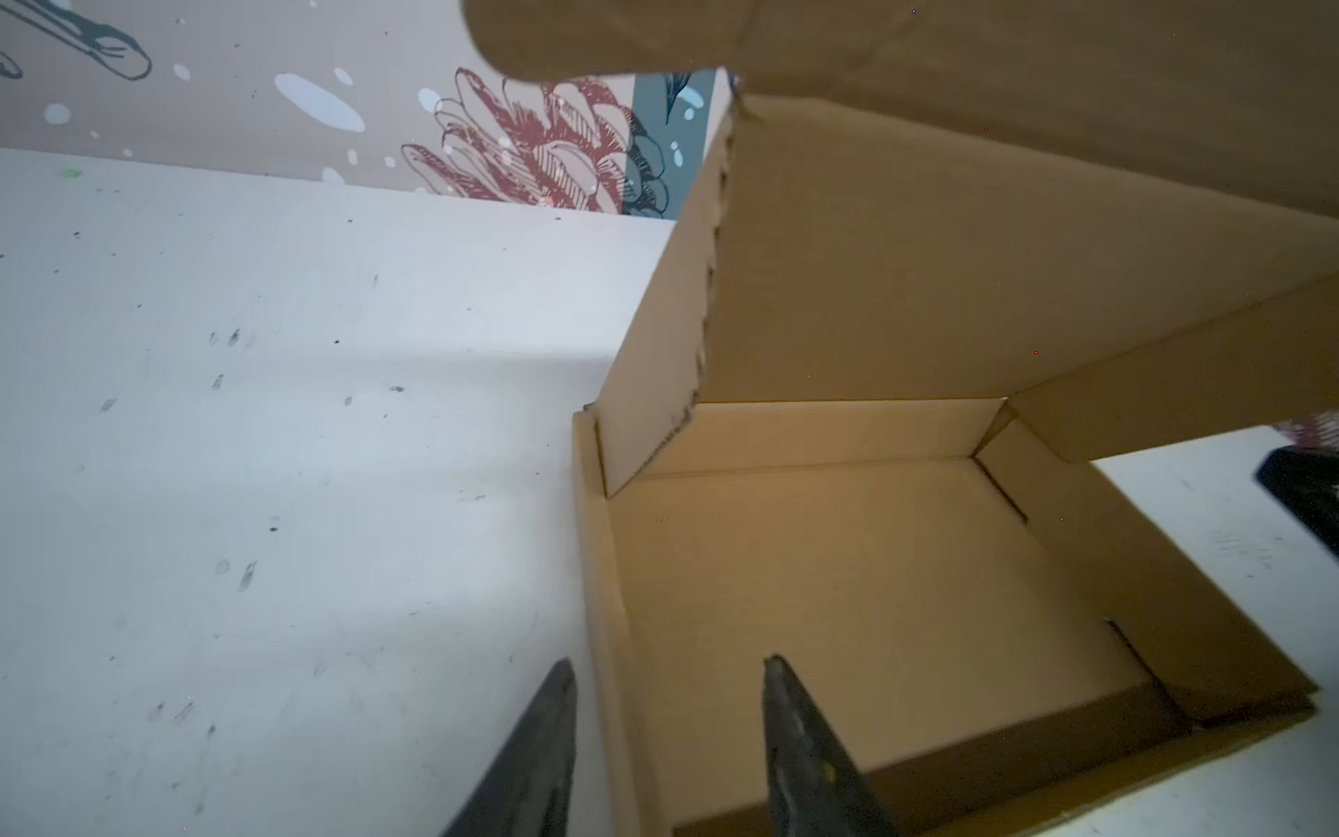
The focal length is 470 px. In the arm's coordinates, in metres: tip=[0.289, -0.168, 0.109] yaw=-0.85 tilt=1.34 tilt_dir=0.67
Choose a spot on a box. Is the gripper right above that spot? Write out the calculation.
Box: pixel (997, 268)
Where the gripper would land: (603, 803)
Offset right in the picture ≈ 0.078 m
Offset up in the picture ≈ 0.080 m
Picture right, in the arm's axes = (cos(yaw), sin(yaw)) = (cos(-0.85), sin(-0.85)) = (0.660, -0.751)
Picture up, in the arm's axes = (-sin(yaw), cos(yaw)) = (0.751, 0.660)
Move = offset right · picture right + offset up · picture up = 0.078 · (0.660, -0.751) + 0.080 · (0.751, 0.660) = (0.112, -0.006) m
Target = tip + move = (0.289, -0.168) + (0.112, -0.006) = (0.401, -0.174) m
Length of the move = √(0.112² + (-0.006)²) = 0.112 m
Lined up (within 0.02 m)? 0.112 ≥ 0.02, so no
